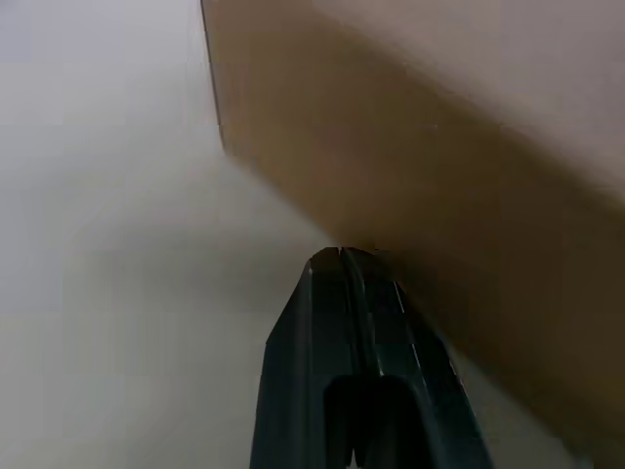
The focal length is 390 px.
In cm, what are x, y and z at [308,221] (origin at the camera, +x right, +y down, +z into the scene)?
(-0.1, -0.4, 11.0)

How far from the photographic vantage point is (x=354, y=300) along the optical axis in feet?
0.22

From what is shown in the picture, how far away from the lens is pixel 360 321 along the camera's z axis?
0.06m

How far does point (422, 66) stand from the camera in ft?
0.18

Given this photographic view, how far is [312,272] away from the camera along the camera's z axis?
7.2 centimetres

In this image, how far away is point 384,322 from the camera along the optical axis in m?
0.06

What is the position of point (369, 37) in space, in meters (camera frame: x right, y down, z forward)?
(0.009, -0.030, 0.058)

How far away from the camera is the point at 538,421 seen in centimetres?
8.4

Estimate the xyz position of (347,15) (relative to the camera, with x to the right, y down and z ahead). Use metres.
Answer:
(0.005, -0.034, 0.059)

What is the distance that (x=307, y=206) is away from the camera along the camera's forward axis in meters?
0.11

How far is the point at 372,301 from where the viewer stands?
66 millimetres

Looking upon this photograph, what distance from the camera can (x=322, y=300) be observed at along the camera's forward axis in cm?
6.6
